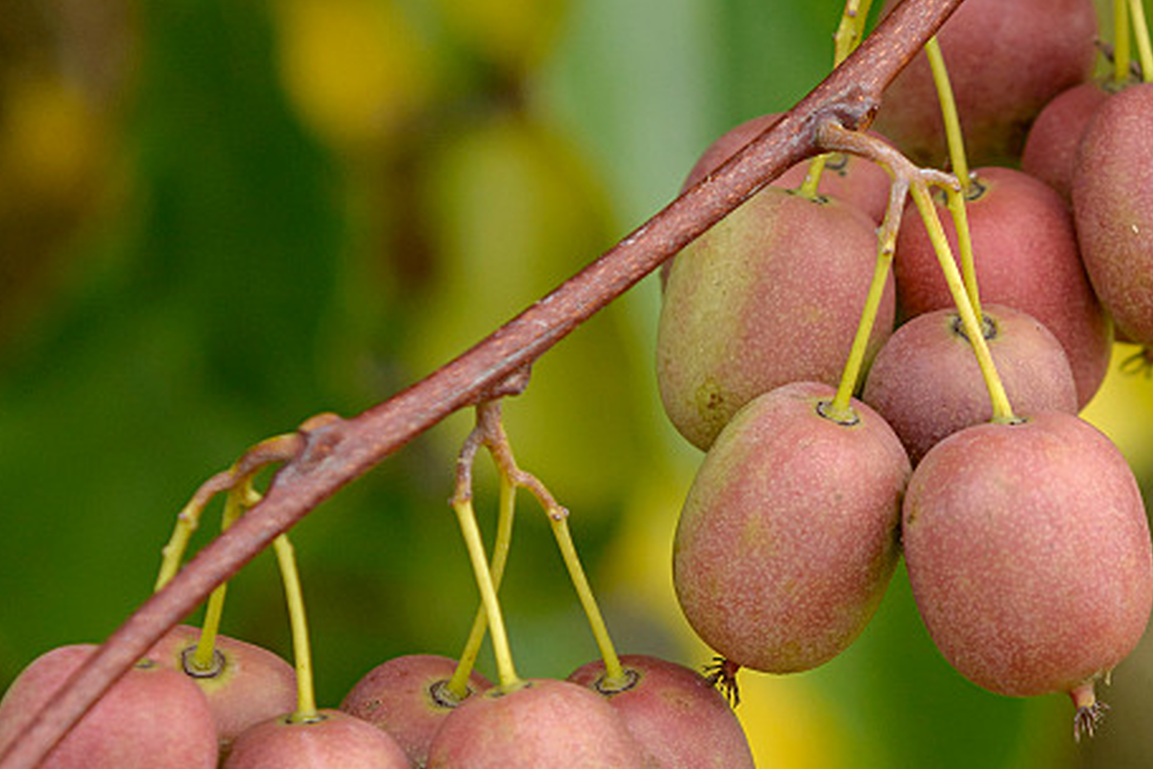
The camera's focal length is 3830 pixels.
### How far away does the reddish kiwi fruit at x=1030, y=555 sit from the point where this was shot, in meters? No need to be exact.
Roughly 0.32m

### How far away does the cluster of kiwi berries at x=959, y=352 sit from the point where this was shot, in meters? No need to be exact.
Roughly 0.33m

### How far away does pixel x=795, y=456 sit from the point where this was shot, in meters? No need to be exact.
Roughly 0.32m

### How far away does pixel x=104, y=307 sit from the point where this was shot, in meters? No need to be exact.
Roughly 0.72m

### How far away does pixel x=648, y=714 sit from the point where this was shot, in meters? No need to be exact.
Roughly 0.34m

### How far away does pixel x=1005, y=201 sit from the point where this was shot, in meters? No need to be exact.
Roughly 0.35m

